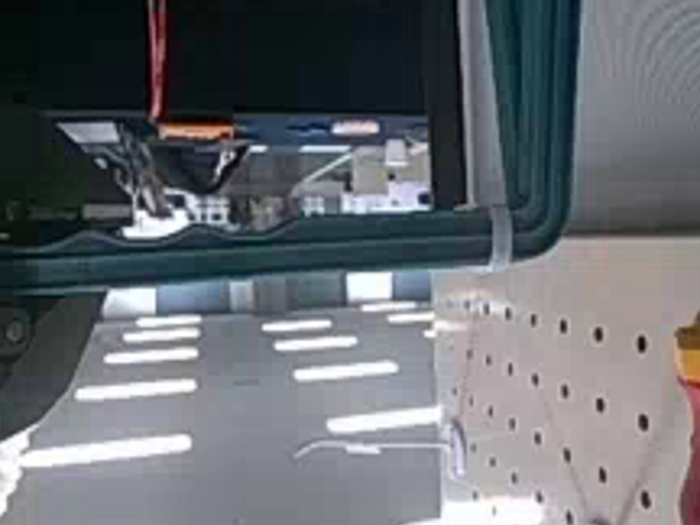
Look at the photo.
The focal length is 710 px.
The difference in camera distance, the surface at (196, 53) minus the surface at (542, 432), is 118.4 centimeters.
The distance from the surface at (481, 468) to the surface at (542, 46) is 31.6 centimeters.
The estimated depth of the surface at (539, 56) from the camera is 14.9 centimeters.
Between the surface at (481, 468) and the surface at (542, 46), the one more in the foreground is the surface at (542, 46).
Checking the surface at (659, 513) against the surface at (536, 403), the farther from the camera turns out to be the surface at (536, 403).
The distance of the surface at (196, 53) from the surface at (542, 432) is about 135.9 centimeters.
